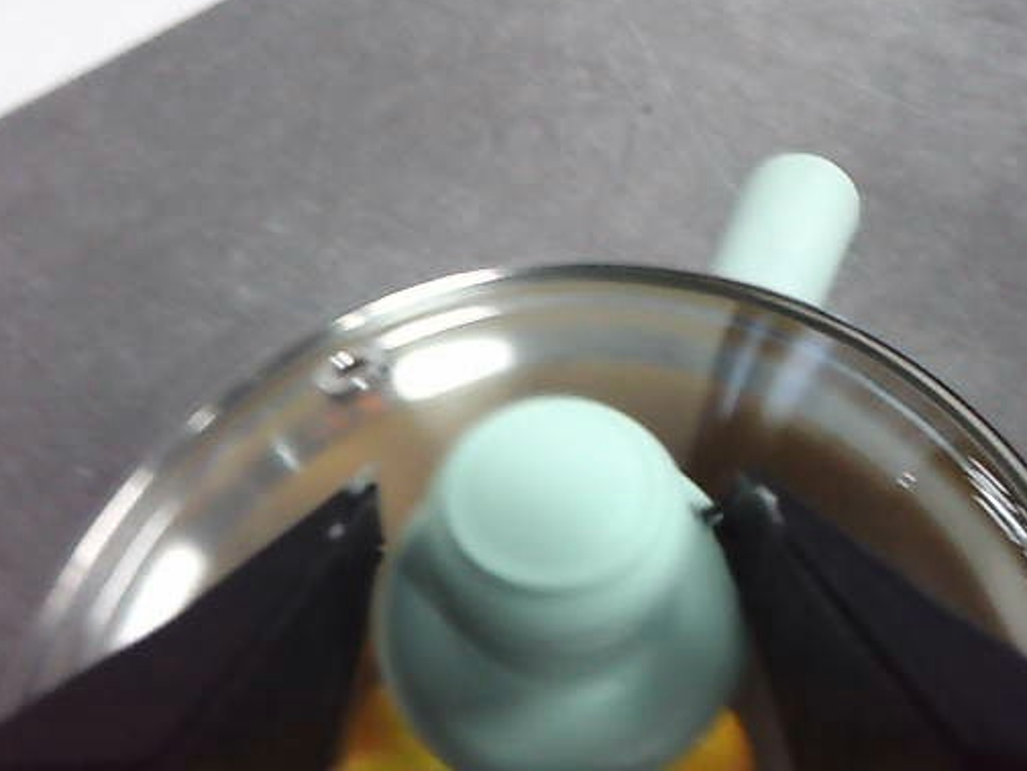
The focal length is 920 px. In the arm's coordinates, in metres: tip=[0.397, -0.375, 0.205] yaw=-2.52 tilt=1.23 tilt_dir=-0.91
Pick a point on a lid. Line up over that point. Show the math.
Lid: at (744, 378)
Where the gripper would land: (567, 504)
Gap right in the image ~ 0.031 m
Gap up in the image ~ 0.049 m
Image right, in the arm's axes = (cos(yaw), sin(yaw)) = (cos(-2.52), sin(-2.52)) = (-0.813, -0.582)
Image up, in the arm's axes = (-sin(yaw), cos(yaw)) = (0.582, -0.813)
Move = gap right * image right + gap up * image up = 0.031 * (-0.813, -0.582) + 0.049 * (0.582, -0.813) = (0.003, -0.058) m
Target = tip + move = (0.397, -0.375) + (0.003, -0.058) = (0.400, -0.433) m
Length of the move = sqrt(0.003**2 + (-0.058)**2) = 0.058 m
Lined up already (within 0.02 m)? 0.058 >= 0.02, so no
